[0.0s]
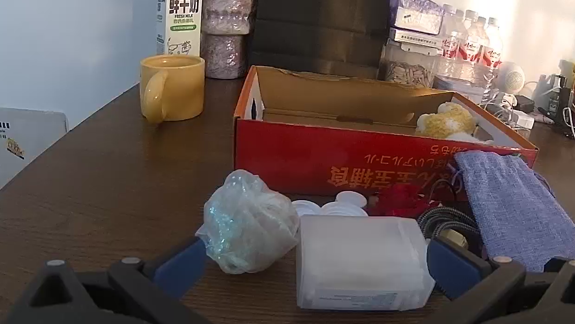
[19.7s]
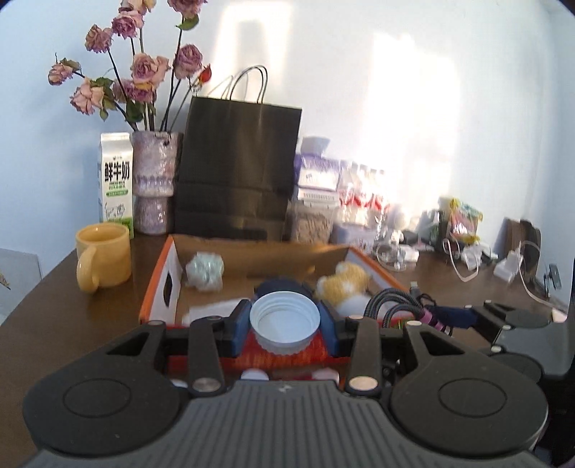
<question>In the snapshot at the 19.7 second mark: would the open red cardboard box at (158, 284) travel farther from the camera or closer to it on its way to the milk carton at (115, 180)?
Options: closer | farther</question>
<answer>farther</answer>
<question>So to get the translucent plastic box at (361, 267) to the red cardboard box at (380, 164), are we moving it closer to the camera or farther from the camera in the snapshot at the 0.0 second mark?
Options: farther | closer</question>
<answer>farther</answer>
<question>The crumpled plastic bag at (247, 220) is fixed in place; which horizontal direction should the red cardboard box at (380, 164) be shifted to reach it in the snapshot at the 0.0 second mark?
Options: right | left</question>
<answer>left</answer>
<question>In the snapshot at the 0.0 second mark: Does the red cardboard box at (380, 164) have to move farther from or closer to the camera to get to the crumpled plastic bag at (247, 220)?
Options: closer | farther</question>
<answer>closer</answer>
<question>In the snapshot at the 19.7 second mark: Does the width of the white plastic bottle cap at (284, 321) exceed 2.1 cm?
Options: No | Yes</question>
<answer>Yes</answer>
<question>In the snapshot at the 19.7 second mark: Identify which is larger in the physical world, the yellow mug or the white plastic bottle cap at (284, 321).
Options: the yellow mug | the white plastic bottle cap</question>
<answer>the yellow mug</answer>
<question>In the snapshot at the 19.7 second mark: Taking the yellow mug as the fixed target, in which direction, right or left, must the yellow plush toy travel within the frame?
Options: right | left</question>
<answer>left</answer>
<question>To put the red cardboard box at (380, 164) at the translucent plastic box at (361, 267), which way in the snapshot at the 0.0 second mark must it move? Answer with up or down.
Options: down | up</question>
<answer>down</answer>
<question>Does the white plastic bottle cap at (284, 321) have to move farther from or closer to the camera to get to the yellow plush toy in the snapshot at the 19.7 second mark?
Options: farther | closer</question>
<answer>farther</answer>
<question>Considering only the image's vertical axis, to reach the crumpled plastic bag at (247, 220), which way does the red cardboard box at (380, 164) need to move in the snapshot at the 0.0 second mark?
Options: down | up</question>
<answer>down</answer>
